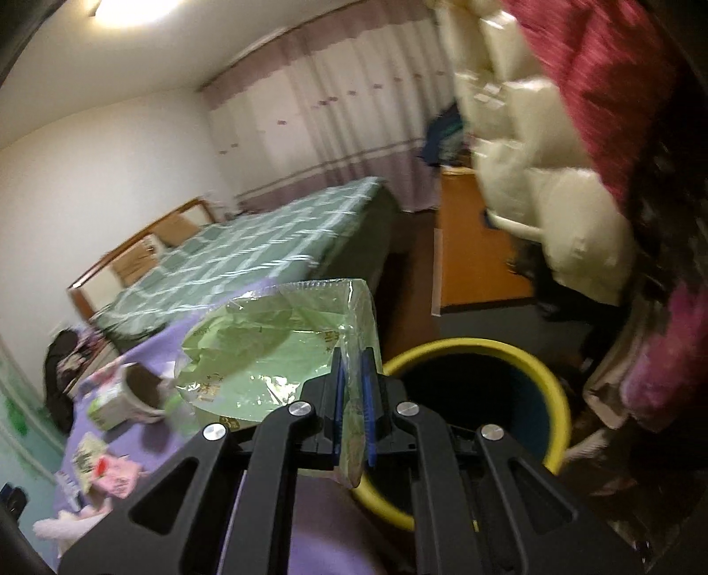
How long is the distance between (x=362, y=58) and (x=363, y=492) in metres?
3.094

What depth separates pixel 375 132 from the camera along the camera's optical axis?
2444 millimetres

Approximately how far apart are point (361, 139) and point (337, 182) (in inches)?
21.72

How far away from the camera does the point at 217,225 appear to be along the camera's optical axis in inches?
100.12

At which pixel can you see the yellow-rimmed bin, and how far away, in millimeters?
[508, 354], 267 millimeters

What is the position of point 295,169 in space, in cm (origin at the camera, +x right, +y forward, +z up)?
(-63.8, 290.1, 139.3)

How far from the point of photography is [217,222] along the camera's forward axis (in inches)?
115.39

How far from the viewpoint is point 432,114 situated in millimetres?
2243

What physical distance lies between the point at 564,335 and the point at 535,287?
0.287 m

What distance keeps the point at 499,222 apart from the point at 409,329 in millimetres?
1127

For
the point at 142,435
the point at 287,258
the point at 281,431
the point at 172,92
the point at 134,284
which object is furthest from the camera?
the point at 172,92

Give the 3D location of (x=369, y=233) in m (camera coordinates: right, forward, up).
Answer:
(0.104, 1.514, 0.315)

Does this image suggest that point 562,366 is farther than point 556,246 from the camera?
Yes

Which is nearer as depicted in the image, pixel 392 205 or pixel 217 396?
pixel 217 396

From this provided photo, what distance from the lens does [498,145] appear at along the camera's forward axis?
0.253m

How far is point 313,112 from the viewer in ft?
8.139

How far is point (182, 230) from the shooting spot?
2332 mm

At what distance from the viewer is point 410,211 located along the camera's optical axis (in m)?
2.753

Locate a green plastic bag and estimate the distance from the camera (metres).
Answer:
(270, 358), 0.157 metres
